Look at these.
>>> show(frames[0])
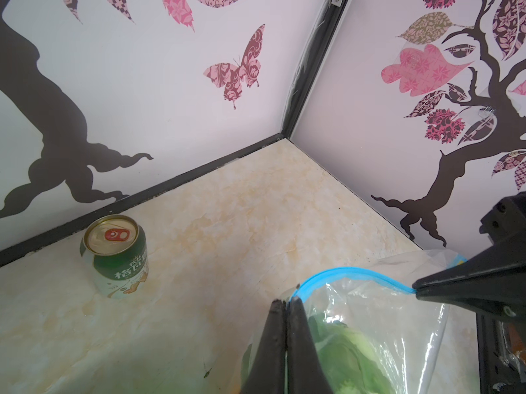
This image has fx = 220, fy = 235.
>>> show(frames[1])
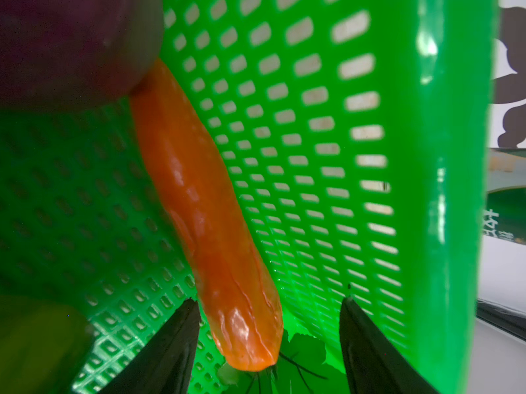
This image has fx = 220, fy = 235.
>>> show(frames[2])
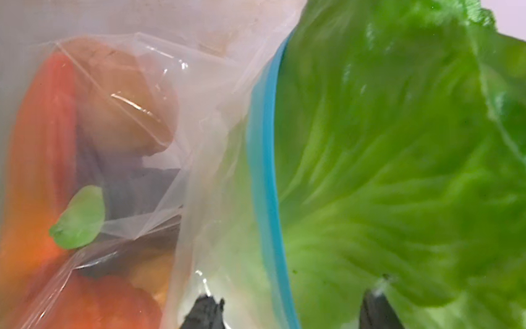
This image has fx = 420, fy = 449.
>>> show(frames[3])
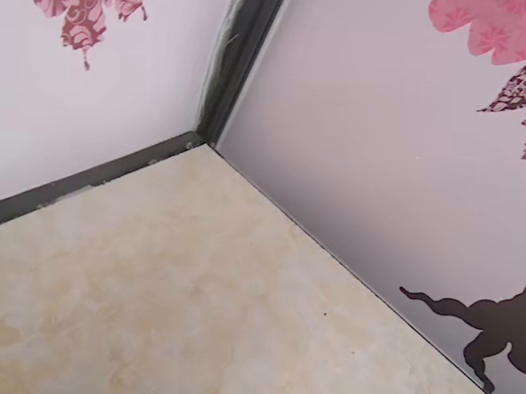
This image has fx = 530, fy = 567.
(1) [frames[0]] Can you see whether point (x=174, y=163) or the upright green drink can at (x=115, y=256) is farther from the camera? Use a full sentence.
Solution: Of point (x=174, y=163) and the upright green drink can at (x=115, y=256), the one with the larger depth is point (x=174, y=163).
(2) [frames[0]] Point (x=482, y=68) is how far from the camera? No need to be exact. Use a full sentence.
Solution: Point (x=482, y=68) sits 17 inches from the camera.
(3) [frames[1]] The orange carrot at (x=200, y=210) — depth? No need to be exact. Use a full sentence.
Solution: The depth of the orange carrot at (x=200, y=210) is 3 inches.
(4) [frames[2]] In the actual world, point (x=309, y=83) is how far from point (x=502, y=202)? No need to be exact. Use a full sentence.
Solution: The Euclidean distance from point (x=309, y=83) to point (x=502, y=202) measures 2 inches.
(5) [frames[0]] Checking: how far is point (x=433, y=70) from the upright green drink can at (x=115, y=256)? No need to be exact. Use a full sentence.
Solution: A straight line from point (x=433, y=70) to the upright green drink can at (x=115, y=256) would be 28 inches long.
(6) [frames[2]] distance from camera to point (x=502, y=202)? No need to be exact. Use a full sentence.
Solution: Along the camera's viewing axis, point (x=502, y=202) is 3 inches out.
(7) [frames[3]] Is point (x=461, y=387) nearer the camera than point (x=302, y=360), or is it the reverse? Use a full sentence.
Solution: From the camera's viewpoint, the closer of point (x=461, y=387) and point (x=302, y=360) is point (x=302, y=360).
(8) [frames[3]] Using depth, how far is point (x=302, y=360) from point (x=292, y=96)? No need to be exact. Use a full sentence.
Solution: The Euclidean distance from point (x=302, y=360) to point (x=292, y=96) measures 15 inches.
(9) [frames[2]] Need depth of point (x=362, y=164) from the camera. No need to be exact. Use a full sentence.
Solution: The range from the camera to point (x=362, y=164) is 4 inches.
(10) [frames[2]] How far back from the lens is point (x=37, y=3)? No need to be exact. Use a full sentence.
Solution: The camera depth at point (x=37, y=3) is 11 inches.
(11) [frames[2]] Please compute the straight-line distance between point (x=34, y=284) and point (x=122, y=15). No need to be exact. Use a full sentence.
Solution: Between point (x=34, y=284) and point (x=122, y=15), the distance is 8 inches.
